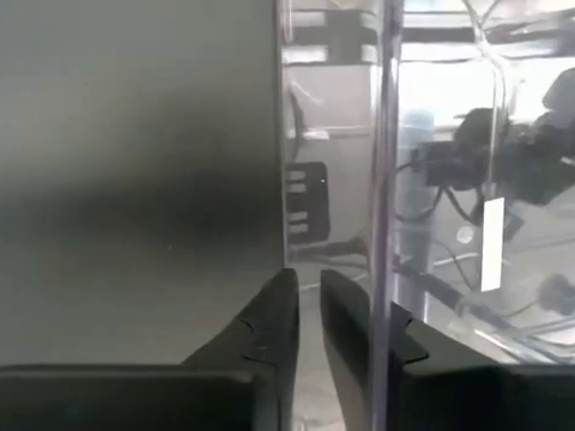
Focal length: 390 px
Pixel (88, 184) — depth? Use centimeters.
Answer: About 11.5 centimeters
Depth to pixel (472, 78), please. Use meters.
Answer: About 0.135 meters
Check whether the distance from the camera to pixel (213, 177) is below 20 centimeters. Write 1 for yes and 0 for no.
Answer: 1
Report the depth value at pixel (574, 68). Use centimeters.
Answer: About 14.7 centimeters
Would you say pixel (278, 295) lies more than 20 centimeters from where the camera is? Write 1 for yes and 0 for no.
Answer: 0
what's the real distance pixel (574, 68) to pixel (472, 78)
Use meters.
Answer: About 0.045 meters
